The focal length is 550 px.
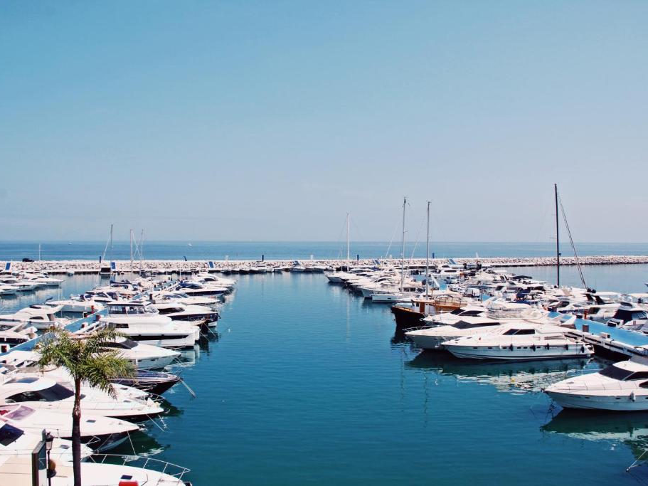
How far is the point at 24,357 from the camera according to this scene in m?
29.5

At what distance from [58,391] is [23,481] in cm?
848

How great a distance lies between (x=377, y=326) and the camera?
167 feet

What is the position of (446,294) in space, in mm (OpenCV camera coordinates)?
(13077, 5573, 59602)

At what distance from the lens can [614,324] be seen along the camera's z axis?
1761 inches

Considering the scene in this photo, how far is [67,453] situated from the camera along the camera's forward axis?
17021 millimetres

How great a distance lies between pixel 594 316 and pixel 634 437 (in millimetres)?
27281

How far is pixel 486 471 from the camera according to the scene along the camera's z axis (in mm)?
19969

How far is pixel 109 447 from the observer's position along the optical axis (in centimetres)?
2058

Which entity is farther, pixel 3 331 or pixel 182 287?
pixel 182 287

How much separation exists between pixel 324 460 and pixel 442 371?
15.6 metres

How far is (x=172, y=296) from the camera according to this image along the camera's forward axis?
5963 centimetres

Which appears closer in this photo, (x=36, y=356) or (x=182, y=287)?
(x=36, y=356)

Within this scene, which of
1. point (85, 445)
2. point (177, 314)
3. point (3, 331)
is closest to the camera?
point (85, 445)

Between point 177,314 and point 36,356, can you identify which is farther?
point 177,314

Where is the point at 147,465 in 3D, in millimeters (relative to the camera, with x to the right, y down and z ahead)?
(-6391, 8073, 19960)

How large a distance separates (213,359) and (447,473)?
20.4 meters

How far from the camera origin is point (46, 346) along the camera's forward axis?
49.2 feet

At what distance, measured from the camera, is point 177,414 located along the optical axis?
25282 millimetres

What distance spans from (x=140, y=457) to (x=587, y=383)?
19.8 m

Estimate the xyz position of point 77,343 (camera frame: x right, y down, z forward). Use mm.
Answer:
(-6602, 2688, 14698)

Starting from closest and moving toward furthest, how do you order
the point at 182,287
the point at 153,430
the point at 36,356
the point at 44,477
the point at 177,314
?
the point at 44,477 → the point at 153,430 → the point at 36,356 → the point at 177,314 → the point at 182,287

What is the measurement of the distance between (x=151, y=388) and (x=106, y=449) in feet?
20.9
